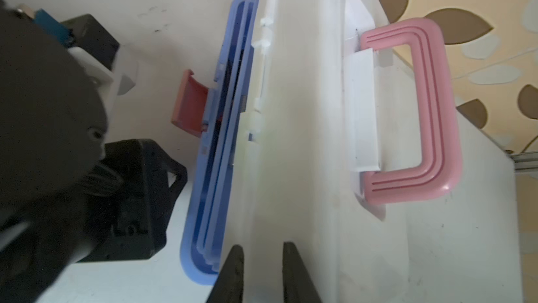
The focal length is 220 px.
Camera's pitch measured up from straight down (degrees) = 27
